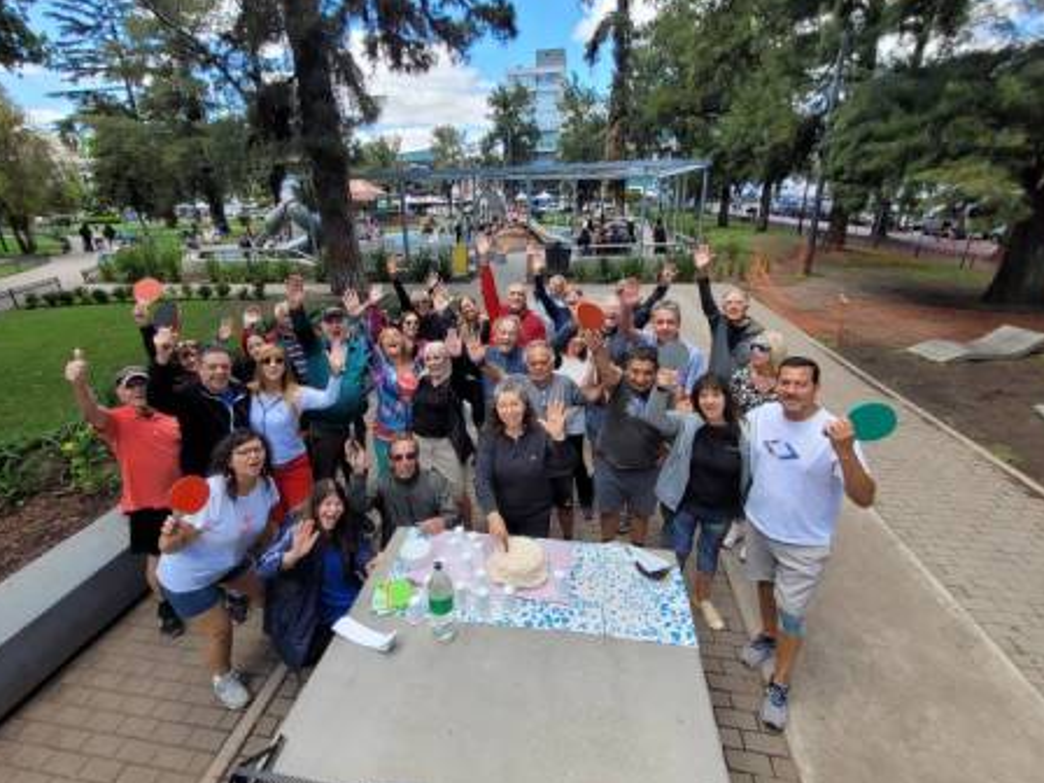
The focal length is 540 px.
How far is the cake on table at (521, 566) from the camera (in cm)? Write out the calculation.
Edges: (486, 564), (548, 564)
Physical size ≈ 32.4 cm
Size in the image = 548 - 486 = 62 px
Distance from the camera = focal length × physical size / size in the image = 540 × 32.4 / 62 = 282.2 cm
